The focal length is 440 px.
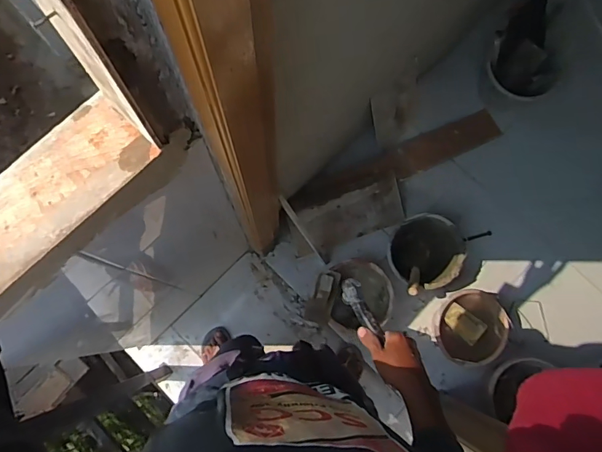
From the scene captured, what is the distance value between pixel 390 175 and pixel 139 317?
101.5 cm

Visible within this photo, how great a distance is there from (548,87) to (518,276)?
2.100 ft

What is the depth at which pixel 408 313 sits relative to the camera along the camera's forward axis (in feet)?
4.86

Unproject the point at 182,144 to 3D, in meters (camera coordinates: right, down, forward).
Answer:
(-0.173, -0.119, 0.635)

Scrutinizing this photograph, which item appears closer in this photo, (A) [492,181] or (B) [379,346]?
(B) [379,346]

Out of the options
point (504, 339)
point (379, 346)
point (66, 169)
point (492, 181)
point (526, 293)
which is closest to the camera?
point (66, 169)

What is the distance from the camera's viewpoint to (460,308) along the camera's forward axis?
1.38 metres

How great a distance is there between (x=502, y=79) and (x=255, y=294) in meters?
1.18

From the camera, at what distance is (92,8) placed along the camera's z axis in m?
0.37

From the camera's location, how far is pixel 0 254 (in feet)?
1.82

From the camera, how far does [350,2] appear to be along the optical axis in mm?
1182

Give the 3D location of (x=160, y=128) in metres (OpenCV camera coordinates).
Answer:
(-0.188, -0.131, 0.580)

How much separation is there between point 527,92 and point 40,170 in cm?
154.7

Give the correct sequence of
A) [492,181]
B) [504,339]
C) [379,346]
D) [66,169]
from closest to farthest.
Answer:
[66,169] < [379,346] < [504,339] < [492,181]

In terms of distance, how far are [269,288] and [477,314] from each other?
689 mm

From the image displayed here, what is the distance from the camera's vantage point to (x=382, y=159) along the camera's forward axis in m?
1.57

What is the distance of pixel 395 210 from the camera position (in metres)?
1.56

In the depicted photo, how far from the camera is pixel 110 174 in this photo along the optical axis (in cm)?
58.7

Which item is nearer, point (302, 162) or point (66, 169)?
point (66, 169)

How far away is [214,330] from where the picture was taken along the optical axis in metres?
1.50

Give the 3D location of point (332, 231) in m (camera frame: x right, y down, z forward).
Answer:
(0.113, 0.019, 1.552)

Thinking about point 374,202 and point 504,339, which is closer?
point 504,339

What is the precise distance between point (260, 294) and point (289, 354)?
82.8 cm
